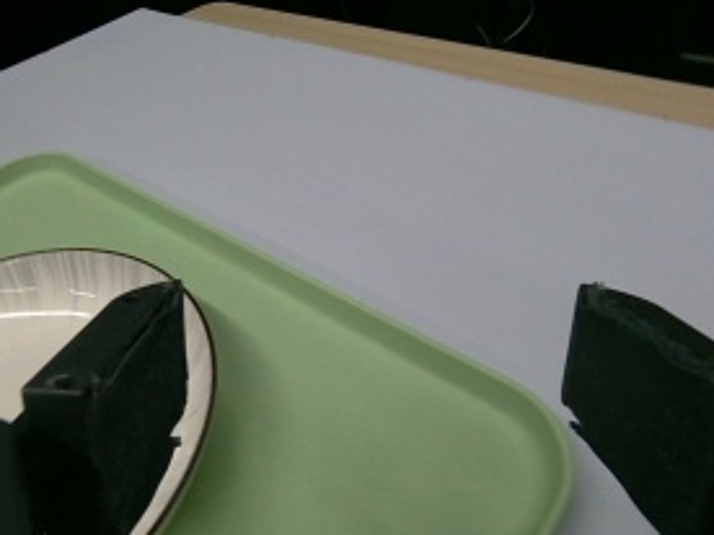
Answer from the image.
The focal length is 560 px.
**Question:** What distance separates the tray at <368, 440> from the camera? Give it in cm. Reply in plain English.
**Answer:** From the lens, the tray at <368, 440> is about 20.5 cm away.

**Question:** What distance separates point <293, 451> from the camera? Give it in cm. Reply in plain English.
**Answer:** From the lens, point <293, 451> is about 20.4 cm away.

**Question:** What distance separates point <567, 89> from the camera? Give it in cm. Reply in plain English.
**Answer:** From the lens, point <567, 89> is about 41.4 cm away.

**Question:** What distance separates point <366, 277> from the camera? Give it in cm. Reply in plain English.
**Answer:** From the lens, point <366, 277> is about 27.0 cm away.

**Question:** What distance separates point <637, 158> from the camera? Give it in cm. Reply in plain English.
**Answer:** From the lens, point <637, 158> is about 31.7 cm away.

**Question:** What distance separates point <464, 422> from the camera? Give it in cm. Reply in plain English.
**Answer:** From the lens, point <464, 422> is about 20.7 cm away.

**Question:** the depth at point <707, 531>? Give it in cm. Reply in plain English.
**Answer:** Looking through the camera, point <707, 531> is about 7.2 cm away.

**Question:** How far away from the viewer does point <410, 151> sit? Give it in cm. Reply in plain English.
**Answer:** The camera sees point <410, 151> at a depth of 34.3 cm.

